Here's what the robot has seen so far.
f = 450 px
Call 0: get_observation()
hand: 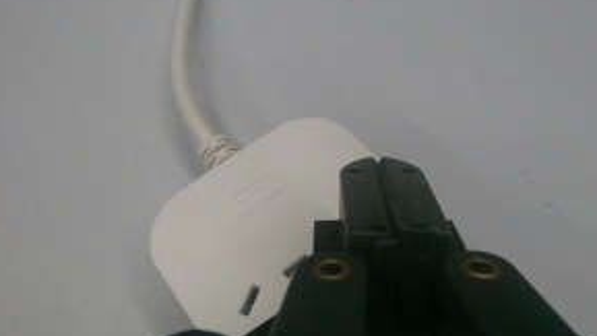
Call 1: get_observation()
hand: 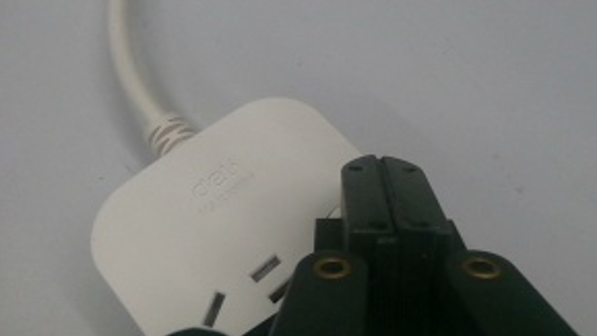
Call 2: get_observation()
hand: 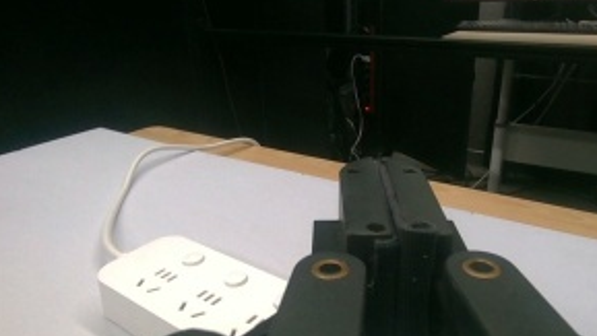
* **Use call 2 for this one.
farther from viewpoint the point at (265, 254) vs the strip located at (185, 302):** point at (265, 254)
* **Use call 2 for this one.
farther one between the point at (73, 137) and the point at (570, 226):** point at (73, 137)
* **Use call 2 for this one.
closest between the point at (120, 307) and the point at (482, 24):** point at (120, 307)
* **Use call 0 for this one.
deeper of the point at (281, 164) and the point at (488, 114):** point at (488, 114)
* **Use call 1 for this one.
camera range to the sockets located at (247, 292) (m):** 0.10
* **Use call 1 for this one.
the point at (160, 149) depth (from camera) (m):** 0.13
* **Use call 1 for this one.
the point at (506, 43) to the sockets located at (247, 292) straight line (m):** 0.15
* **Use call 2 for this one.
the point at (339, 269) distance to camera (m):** 0.07
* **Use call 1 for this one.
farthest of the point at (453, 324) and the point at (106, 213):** point at (106, 213)
